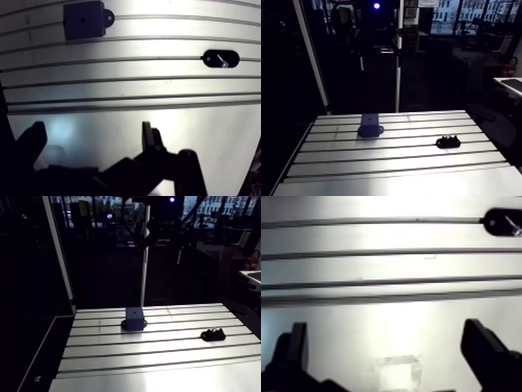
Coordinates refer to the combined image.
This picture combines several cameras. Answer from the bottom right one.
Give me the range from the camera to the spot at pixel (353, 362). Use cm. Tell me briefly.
Seen from the camera, the spot at pixel (353, 362) lies at a depth of 56.1 centimeters.
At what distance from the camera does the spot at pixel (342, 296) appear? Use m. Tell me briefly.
Relative to the camera, the spot at pixel (342, 296) sits at a depth of 0.513 meters.
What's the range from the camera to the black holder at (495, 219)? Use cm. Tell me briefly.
Looking through the camera, the black holder at (495, 219) is about 49.2 centimeters away.
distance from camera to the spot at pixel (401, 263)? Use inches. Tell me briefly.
In this image, the depth of the spot at pixel (401, 263) is roughly 20.0 inches.
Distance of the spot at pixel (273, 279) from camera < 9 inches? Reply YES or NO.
NO.
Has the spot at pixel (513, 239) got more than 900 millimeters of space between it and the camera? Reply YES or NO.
NO.
